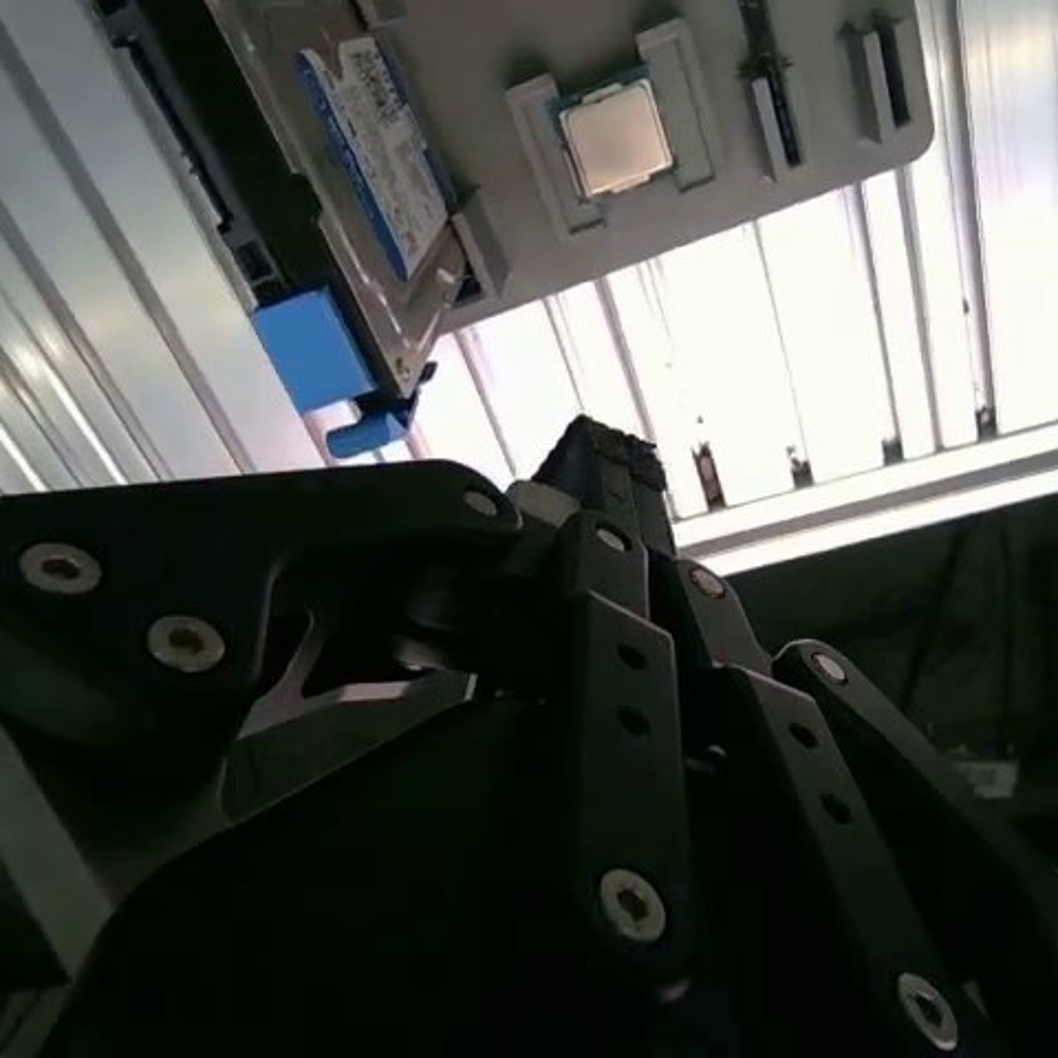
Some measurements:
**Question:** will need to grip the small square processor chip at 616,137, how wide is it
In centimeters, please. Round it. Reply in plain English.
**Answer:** The width across the small square processor chip at 616,137 works out to 3 cm.

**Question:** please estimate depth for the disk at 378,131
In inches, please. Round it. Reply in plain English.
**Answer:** From the viewpoint of this photo, the disk at 378,131 is 10 in away.

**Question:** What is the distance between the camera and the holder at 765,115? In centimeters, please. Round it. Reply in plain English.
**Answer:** The estimated depth of the holder at 765,115 from the camera is 29 cm.

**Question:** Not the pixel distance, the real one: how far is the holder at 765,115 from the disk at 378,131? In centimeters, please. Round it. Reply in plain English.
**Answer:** Going straight from the holder at 765,115 to the disk at 378,131 covers 13 cm.

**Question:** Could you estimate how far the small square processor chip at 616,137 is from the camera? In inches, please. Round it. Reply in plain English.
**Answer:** Along the camera's viewing axis, the small square processor chip at 616,137 is 12 in out.

